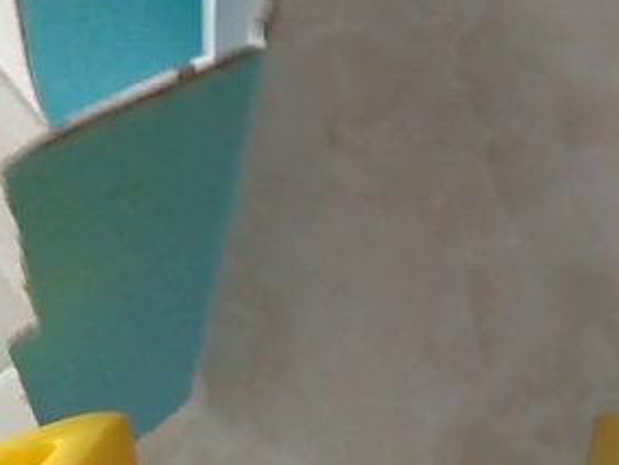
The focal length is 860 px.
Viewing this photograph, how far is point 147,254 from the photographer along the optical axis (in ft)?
0.355

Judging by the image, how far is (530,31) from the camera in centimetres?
24.6

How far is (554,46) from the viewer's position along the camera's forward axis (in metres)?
0.245

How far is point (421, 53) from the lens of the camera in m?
0.237

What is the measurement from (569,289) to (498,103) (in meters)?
0.055

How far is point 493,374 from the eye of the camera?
20.6 cm

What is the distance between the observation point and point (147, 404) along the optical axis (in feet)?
0.553

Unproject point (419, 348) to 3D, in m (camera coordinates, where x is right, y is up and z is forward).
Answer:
(0.026, -0.027, 0.206)

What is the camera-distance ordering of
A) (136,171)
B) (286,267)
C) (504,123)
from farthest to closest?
(504,123), (286,267), (136,171)

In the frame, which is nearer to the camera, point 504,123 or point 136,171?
point 136,171

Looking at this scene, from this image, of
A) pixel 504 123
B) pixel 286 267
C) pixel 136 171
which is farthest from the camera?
pixel 504 123

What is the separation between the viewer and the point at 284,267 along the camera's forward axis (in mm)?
209

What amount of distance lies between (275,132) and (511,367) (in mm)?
83

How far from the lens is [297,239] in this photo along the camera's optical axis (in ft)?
0.695

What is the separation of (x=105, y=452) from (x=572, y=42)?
203 millimetres

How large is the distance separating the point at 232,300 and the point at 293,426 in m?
0.032

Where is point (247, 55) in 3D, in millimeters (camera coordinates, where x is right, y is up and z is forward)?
(-6, 17, 83)

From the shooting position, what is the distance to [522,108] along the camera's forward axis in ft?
0.773

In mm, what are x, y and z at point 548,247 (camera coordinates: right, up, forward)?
(62, -4, 220)

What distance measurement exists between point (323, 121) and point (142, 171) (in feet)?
0.453

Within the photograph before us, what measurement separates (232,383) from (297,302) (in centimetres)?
2.4

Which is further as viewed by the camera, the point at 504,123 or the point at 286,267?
the point at 504,123

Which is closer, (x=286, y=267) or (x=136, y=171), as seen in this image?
(x=136, y=171)
